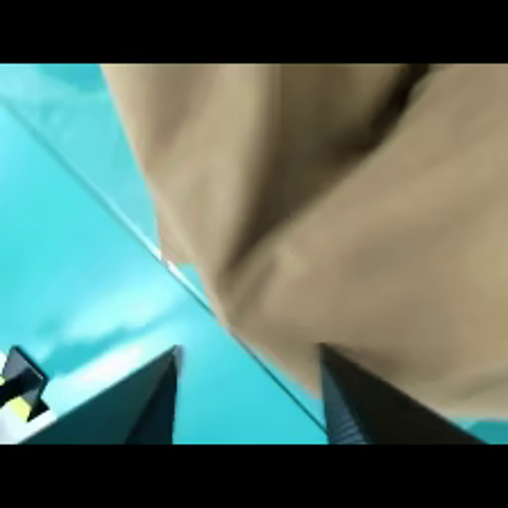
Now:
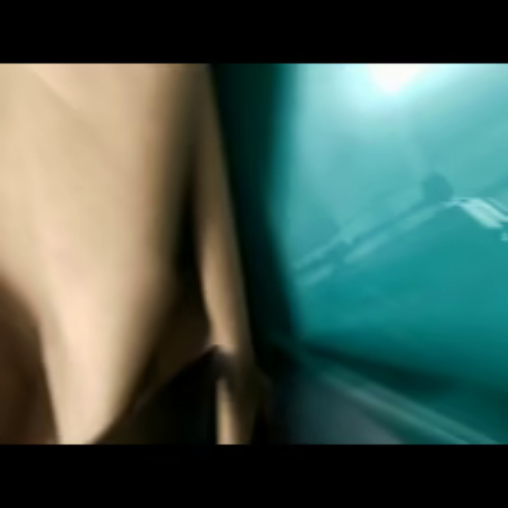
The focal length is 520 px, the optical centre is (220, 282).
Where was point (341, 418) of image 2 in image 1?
on the gripper
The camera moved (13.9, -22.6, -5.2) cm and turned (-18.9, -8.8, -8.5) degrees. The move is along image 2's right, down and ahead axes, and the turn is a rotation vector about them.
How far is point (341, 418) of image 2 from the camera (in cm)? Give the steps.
Same point in image 1: it moves with the camera, so can't triangulate
Depth by eye ~ 11.4 cm
